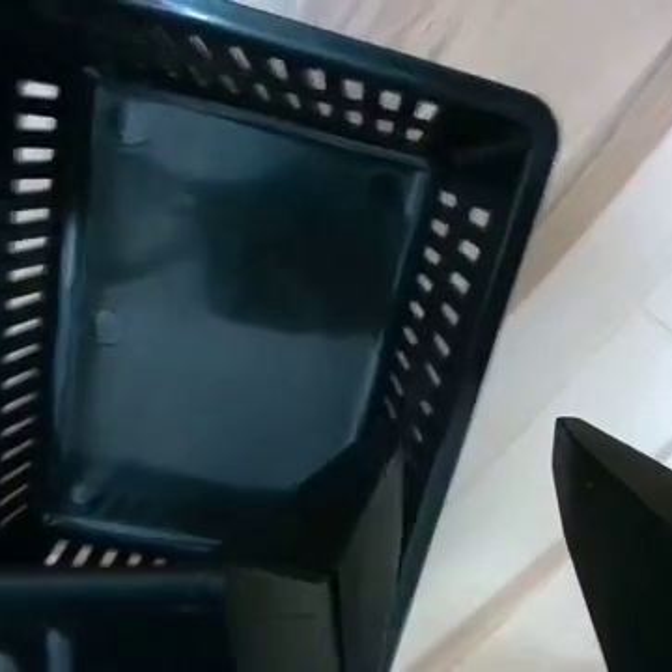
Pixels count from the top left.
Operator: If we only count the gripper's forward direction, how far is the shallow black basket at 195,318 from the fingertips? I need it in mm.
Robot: 60
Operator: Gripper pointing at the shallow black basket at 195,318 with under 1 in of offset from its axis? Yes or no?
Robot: No
